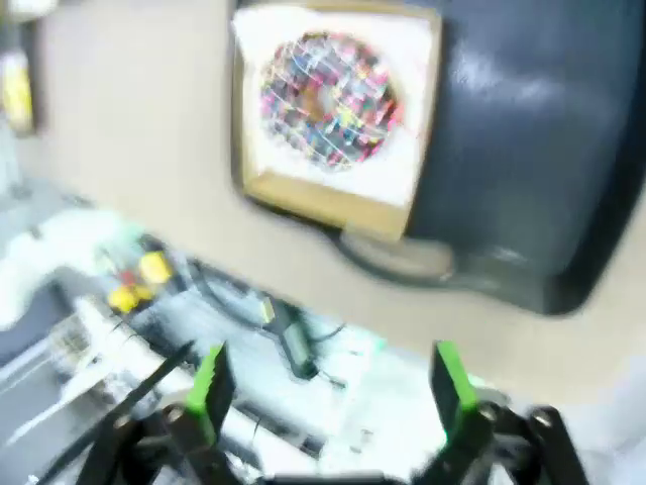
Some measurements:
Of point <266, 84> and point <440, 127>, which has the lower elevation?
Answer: point <440, 127>
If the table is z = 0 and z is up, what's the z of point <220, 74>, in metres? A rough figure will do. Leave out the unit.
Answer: 0.00
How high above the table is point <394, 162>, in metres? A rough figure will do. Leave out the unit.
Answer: 0.03
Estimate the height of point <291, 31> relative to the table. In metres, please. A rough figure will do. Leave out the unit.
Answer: 0.04
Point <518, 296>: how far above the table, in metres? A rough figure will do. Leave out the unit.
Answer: 0.02
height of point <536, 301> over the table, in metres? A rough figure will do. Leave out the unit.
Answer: 0.02
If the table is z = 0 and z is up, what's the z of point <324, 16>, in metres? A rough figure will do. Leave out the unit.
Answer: 0.03
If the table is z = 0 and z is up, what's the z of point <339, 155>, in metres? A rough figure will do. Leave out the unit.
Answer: 0.04
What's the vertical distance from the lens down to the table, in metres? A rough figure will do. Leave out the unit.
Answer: 0.24
